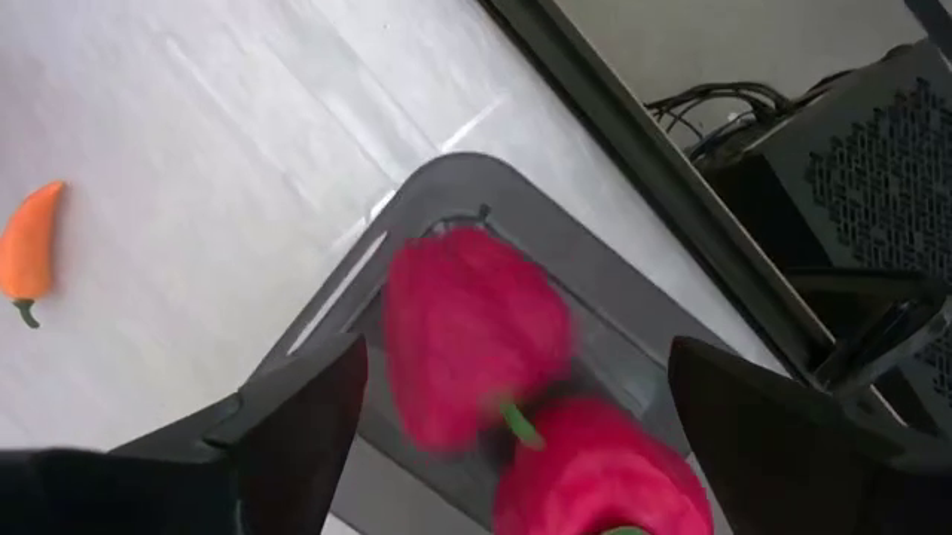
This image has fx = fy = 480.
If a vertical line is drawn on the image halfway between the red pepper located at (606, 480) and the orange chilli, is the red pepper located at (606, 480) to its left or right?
right

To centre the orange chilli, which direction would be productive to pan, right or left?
left

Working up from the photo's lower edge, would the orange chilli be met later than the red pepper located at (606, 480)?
yes

